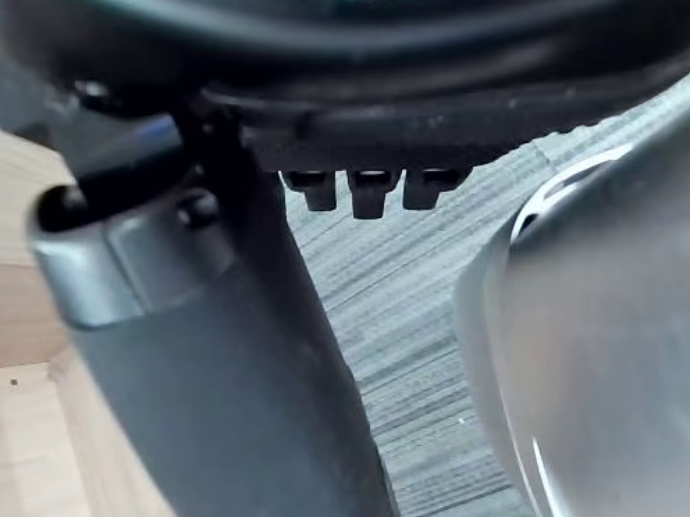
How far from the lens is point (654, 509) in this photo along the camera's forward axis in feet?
0.298

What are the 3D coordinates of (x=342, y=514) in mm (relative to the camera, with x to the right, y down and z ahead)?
(0, 41, 68)

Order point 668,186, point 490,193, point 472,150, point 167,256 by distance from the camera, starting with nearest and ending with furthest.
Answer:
point 167,256 → point 472,150 → point 668,186 → point 490,193

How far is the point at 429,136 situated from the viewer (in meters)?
0.064

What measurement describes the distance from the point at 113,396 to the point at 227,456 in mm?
18

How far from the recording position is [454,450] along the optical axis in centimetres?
59.0

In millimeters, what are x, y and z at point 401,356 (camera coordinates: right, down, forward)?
(83, 143, 623)

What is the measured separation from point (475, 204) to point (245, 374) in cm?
57.8

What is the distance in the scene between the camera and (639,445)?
95 millimetres

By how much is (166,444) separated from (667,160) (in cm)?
11.2

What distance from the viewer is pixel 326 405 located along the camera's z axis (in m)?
0.065

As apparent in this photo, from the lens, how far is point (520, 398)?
126 millimetres

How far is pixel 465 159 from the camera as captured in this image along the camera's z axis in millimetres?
77

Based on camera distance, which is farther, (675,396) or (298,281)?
(675,396)

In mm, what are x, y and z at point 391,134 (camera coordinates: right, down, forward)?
(7, -18, 62)

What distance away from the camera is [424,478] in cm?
60.2

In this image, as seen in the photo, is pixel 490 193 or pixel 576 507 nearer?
pixel 576 507

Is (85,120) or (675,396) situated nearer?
(85,120)

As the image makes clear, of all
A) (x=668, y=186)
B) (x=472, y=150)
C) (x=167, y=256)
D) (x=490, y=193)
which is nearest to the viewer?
(x=167, y=256)

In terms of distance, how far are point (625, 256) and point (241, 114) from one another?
0.090 meters

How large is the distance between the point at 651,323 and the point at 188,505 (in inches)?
3.80

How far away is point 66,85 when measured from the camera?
0.049 m

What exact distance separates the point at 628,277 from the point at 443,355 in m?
0.524
